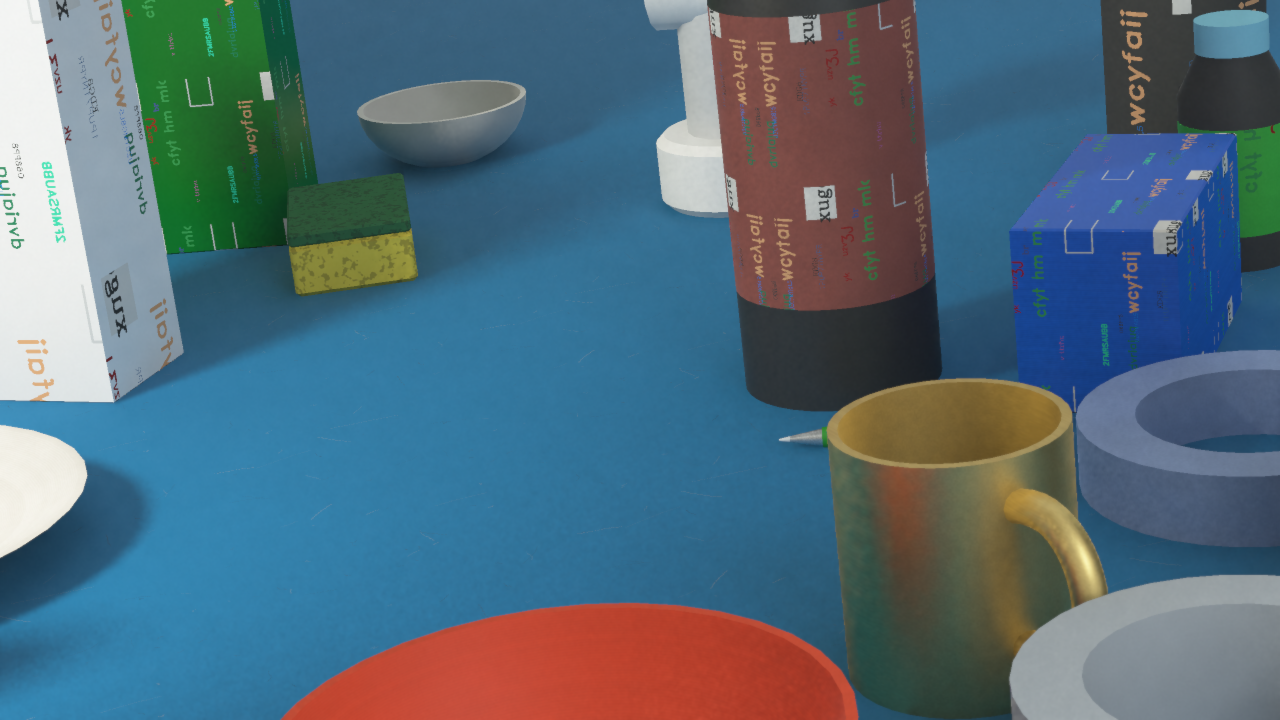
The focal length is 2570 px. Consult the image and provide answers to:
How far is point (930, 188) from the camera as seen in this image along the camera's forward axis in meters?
1.224

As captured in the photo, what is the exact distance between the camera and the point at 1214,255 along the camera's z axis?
96.2cm

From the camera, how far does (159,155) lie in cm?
124.3

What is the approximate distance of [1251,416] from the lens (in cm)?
89.0

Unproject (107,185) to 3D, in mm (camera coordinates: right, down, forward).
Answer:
(-218, -71, 1049)

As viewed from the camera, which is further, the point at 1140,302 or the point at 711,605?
the point at 1140,302

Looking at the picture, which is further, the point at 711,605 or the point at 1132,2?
the point at 1132,2

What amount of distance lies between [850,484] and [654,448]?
234mm

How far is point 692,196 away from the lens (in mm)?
1215

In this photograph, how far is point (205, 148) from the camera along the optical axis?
1239 mm

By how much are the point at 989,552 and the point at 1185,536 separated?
135 mm

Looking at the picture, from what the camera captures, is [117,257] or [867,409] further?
[117,257]

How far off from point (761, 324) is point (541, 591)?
0.572ft

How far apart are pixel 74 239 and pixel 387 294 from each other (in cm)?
17.0

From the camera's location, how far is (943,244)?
1.138 meters

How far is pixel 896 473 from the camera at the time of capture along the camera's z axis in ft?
2.296

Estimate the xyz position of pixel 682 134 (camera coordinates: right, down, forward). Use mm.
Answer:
(20, -108, 1232)
